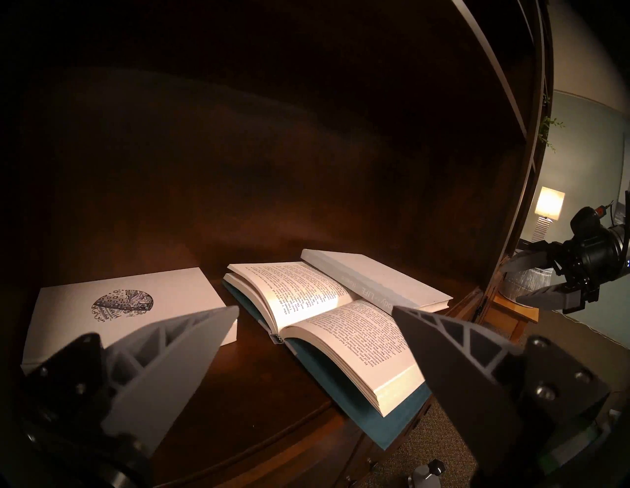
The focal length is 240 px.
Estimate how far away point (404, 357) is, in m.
0.25
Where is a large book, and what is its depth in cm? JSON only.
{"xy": [300, 302], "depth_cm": 33.0}
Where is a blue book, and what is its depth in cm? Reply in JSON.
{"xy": [384, 429], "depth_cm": 20.5}
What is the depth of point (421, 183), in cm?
69.8
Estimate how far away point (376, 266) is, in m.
0.51
